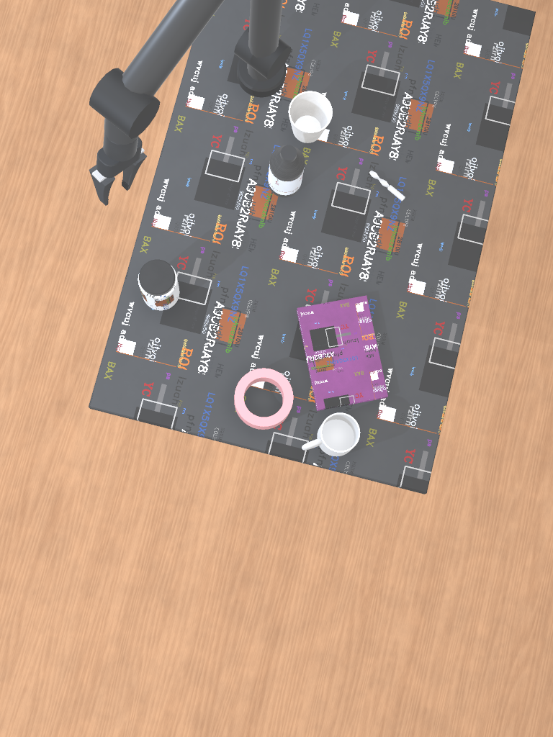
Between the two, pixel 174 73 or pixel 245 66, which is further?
pixel 174 73

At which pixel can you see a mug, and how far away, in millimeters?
(336, 435), 2153 millimeters

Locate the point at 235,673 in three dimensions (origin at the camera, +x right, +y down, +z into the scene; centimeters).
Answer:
(-10.6, 78.0, 286.2)

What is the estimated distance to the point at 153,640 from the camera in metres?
2.867

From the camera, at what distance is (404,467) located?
2151 mm

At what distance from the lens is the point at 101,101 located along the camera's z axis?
173.7 centimetres

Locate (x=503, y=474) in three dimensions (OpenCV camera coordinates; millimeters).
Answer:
(604, 283, 2979)

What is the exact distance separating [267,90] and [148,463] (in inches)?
44.06

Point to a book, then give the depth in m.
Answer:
(341, 353), 2.165 m

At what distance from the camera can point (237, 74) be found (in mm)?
2242

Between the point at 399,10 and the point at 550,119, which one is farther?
the point at 550,119

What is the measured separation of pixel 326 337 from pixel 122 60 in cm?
136.3

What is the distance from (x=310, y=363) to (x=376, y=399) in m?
0.146

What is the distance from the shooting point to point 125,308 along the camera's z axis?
2182mm

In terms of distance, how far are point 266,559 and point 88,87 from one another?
1.388 meters

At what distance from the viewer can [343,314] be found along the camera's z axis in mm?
2178

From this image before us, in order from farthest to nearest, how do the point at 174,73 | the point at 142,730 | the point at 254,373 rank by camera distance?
1. the point at 174,73
2. the point at 142,730
3. the point at 254,373

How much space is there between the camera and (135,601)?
2882mm

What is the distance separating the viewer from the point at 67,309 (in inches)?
118.36
